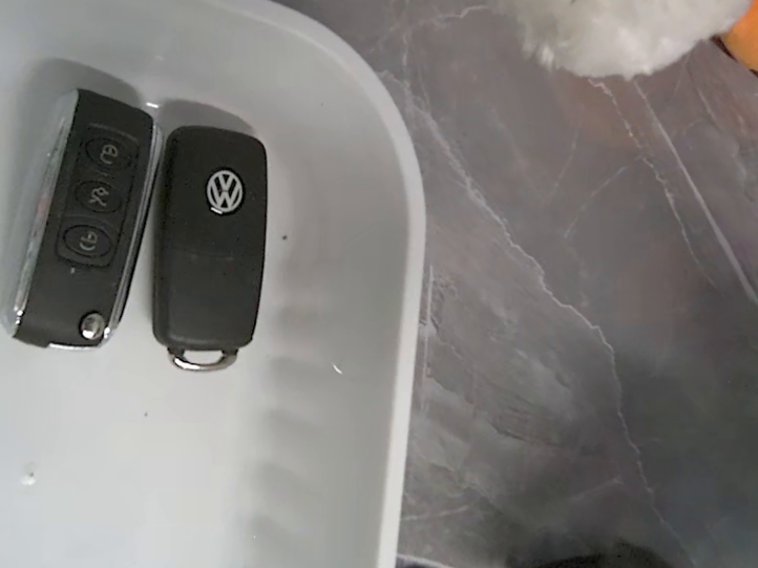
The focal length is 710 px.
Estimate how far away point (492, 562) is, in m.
0.270
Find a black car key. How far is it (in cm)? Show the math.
Position in the image: (209, 225)
Endpoints: (157, 245), (264, 254)
Apparent size = sqrt((264 - 157)^2 + (254 - 245)^2) = 107 px
Physical size ≈ 3.2 cm
Distance = focal length * physical size / apparent size = 710 * 3.2 / 107 = 21.2 cm
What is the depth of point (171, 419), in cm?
22.0
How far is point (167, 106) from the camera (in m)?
0.224
